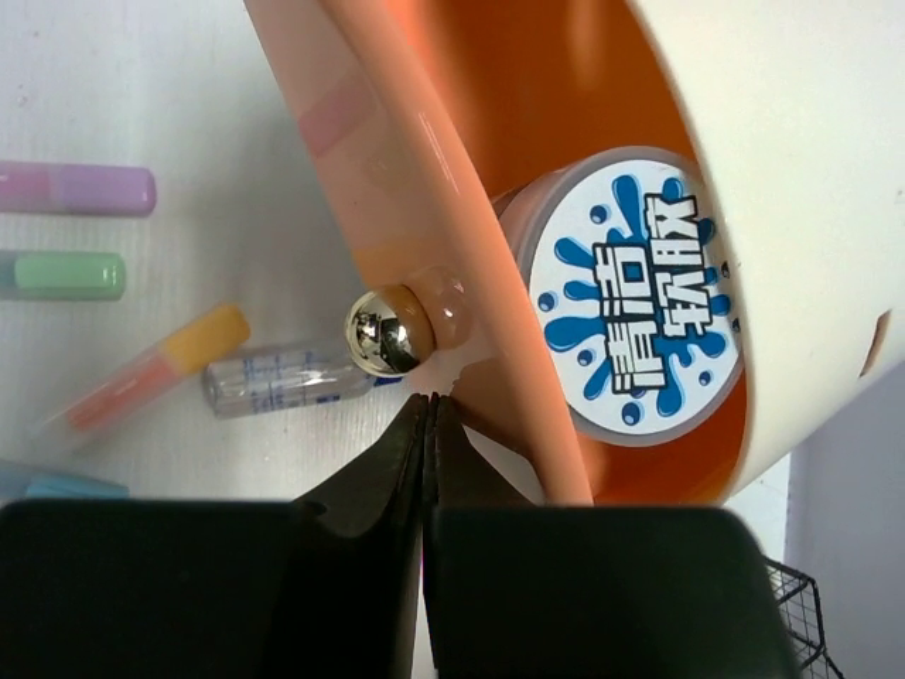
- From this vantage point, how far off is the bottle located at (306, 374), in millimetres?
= 312
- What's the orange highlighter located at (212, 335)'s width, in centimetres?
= 2.3
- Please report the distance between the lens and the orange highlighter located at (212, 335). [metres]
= 0.299
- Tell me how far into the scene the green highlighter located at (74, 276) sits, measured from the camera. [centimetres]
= 27.6
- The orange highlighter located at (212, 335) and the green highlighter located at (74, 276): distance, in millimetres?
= 71
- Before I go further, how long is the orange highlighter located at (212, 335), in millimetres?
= 124
